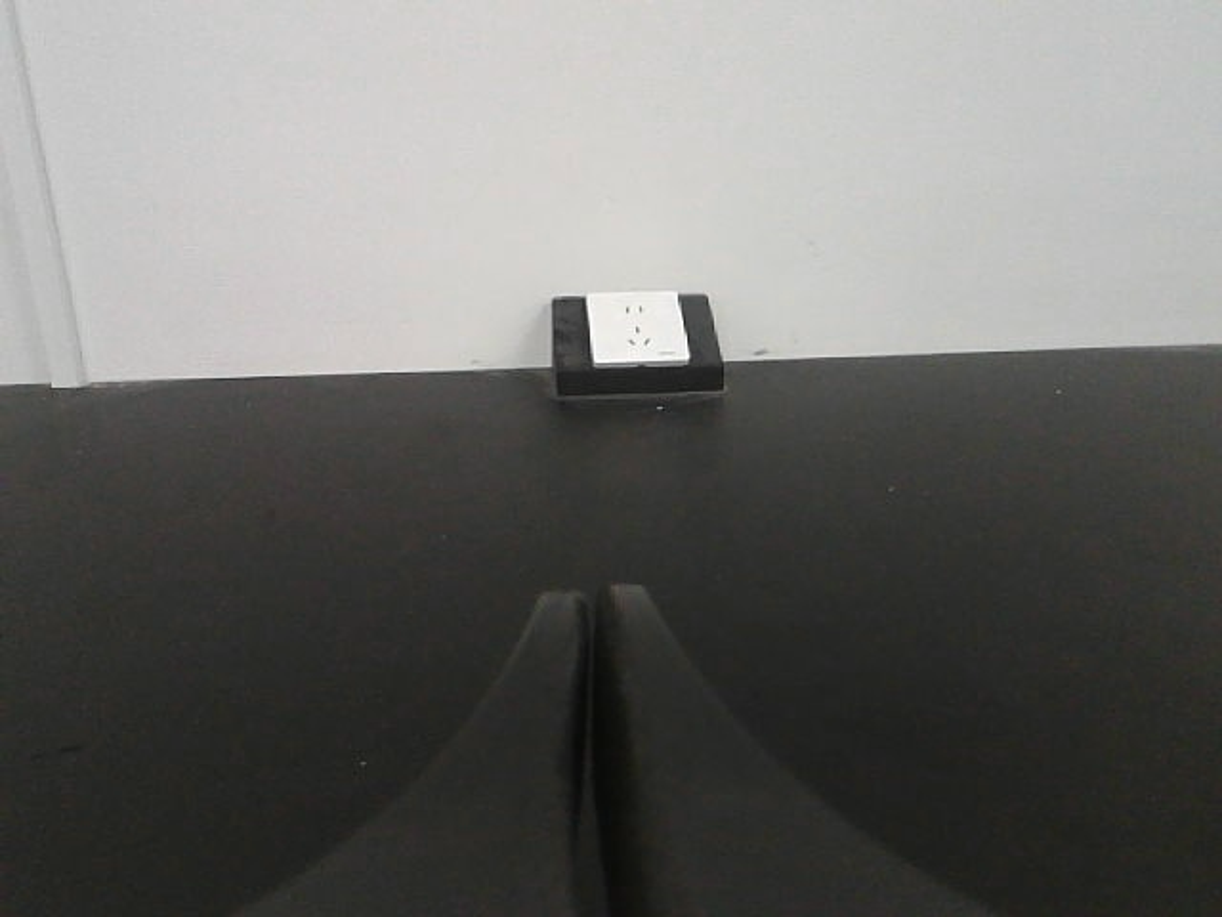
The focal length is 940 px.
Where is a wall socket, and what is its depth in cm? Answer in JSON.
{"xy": [638, 329], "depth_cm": 83.2}
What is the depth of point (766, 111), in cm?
83.5
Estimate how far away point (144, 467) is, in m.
0.671
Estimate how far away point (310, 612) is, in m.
0.485
